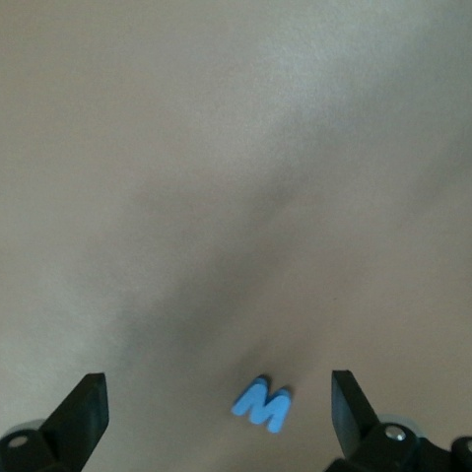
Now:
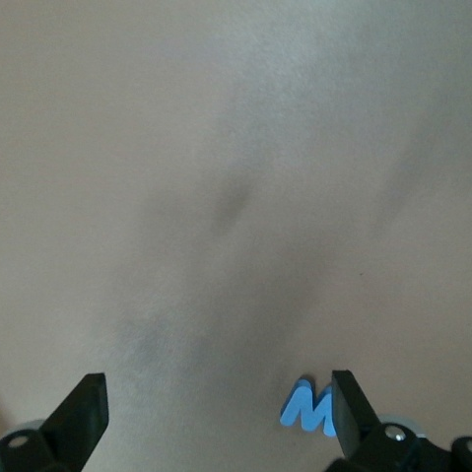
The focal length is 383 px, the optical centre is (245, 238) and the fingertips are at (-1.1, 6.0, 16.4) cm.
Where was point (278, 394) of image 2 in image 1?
[236, 386]
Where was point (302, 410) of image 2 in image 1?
[253, 405]
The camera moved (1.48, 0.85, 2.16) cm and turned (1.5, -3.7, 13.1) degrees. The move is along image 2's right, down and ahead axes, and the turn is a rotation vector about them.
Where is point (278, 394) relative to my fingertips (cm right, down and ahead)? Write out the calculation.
Same point in image 1: (236, 386)
Lens distortion: small
With the camera's turn undone = (236, 386) rotated by (-1.5, 3.7, -13.1) degrees = (296, 393)
Parallax in x = 296 - 278 = 18 px
Pixels from centre = 296 - 245 = 51 px
Depth = (focal length · move right - pixels from centre · move ahead) / parallax = (383 · 1.48 - 51 · 2.16) / 18 = (566.84 - 110.16) / 18 = 456.68 / 18 = 25.4 cm
Right of the camera ≈ 2.2 cm
Down from the camera ≈ 10.5 cm
From the fingertips = (right, down, depth) - fingertips = (2.2, 10.5, 25.4) - (-1.1, 6.0, 16.4) = (3.3, 4.5, 9.0) cm
Between the fingers? no
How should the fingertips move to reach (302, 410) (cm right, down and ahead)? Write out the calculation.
Same point in image 1: (253, 405)
Lens distortion: small, but the parallax is too slight for a reliable depth
Depth ≈ 25.2 cm
Right of the camera = (x - centre x) · depth / focal length = (302 - 245) · 25.2 / 383 = 3.8 cm
Down from the camera = (y - centre y) · depth / focal length = (410 - 238) · 25.2 / 383 = 11.3 cm
From the fingertips = (right, down, depth) - fingertips = (3.8, 11.3, 25.2) - (-1.1, 6.0, 16.4) = (4.9, 5.3, 8.8) cm
Between the fingers? no
